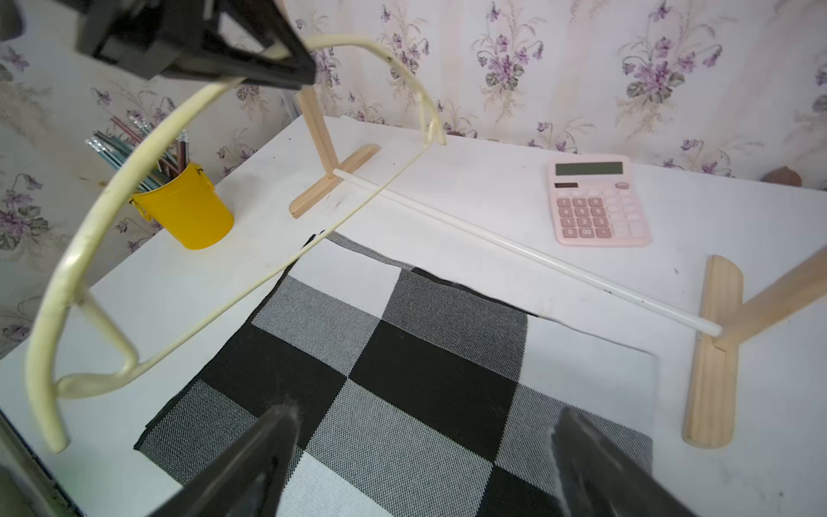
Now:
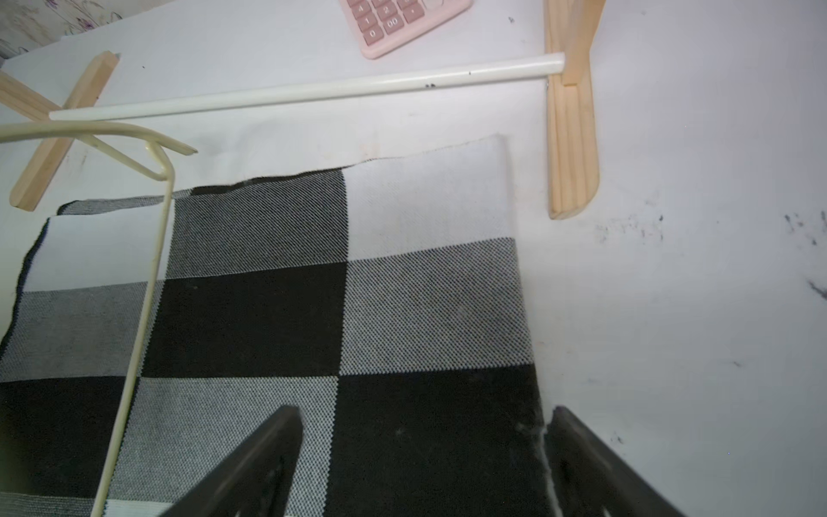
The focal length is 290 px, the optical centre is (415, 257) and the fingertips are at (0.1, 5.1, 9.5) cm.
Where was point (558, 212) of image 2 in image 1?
[692, 439]
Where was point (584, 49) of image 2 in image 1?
[741, 335]
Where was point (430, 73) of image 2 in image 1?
[611, 284]
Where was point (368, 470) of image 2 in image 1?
out of view
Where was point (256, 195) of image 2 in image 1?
[460, 297]
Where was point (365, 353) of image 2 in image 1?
[518, 459]
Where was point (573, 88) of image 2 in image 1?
[722, 353]
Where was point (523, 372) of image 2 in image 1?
out of view
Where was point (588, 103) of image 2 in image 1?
[733, 371]
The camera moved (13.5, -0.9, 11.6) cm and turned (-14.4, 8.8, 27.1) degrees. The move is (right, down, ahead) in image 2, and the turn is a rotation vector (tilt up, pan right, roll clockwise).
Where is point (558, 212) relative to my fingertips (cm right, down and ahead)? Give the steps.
Same point in image 1: (692, 439)
Lens distortion: small
Corrected for the turn = (692, 439) rotated by (14.4, -8.8, -27.1) degrees = (632, 231)
Disparity in x = 632 - 558 = 74 px
Pixels from centre = 632 - 415 = 217 px
Depth = (focal length * move right - pixels from centre * move ahead) / disparity = (290 * 13.5 - 217 * 11.6) / 74 = (3915 - 2517.2) / 74 = 1397.8 / 74 = 18.9 cm
Right of the camera: about 9.3 cm
Down from the camera: about -2.7 cm
From the fingertips = (right, down, depth) - fingertips = (9.3, -2.7, 18.9) - (0.1, 5.1, 9.5) = (9.2, -7.8, 9.4) cm
Between the fingers? no
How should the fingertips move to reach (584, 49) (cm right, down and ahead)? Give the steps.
Same point in image 1: (741, 335)
Lens distortion: small, but non-square pixels can throw off triangulation
Depth: about 19.7 cm
Right of the camera: about 11.4 cm
Down from the camera: about -13.2 cm
From the fingertips = (right, down, depth) - fingertips = (11.4, -13.2, 19.7) - (0.1, 5.1, 9.5) = (11.3, -18.3, 10.2) cm
Between the fingers? no
